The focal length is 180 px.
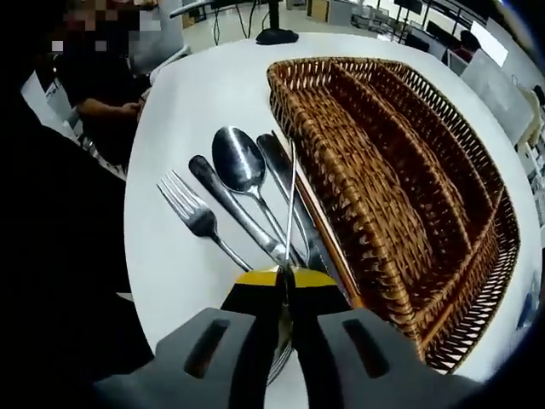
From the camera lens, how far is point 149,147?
17.9 cm

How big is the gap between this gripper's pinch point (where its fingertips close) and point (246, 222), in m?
0.050

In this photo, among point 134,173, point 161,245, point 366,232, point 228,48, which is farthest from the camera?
point 228,48

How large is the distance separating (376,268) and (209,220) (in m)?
0.126

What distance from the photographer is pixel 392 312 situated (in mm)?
75

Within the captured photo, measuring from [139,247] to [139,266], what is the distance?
18 mm

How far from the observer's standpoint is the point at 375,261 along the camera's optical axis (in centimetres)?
8.6

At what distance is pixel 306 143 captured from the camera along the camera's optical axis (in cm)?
12.9

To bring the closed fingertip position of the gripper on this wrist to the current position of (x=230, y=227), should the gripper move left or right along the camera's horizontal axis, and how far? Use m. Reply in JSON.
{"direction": "left", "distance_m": 0.052}

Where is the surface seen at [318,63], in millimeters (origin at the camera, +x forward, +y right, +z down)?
(173, 43, -150)

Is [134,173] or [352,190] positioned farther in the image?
[134,173]

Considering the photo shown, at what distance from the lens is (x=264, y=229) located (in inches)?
5.35

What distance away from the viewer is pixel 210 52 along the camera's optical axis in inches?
12.22

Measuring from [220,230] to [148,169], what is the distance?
120 millimetres

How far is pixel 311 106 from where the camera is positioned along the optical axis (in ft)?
0.635

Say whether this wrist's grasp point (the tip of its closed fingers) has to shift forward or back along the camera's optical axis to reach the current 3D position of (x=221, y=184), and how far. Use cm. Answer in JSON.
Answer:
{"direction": "forward", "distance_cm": 2.3}

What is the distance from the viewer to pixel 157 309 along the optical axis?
0.333 feet

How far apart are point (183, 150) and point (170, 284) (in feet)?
0.447

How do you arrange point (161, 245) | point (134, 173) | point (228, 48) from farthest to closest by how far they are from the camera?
1. point (228, 48)
2. point (134, 173)
3. point (161, 245)

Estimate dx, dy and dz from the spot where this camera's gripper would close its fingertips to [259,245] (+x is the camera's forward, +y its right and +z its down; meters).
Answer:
(0.003, -0.028, -0.013)

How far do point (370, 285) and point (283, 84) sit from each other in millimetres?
172

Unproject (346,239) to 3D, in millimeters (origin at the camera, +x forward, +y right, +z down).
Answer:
(117, 44, 35)

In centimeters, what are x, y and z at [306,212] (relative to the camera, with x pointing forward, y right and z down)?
(14.1, 1.9, 1.8)

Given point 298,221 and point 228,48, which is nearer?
point 298,221

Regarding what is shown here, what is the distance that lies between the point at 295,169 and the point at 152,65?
96.3 centimetres

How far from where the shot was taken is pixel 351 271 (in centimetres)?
11.8
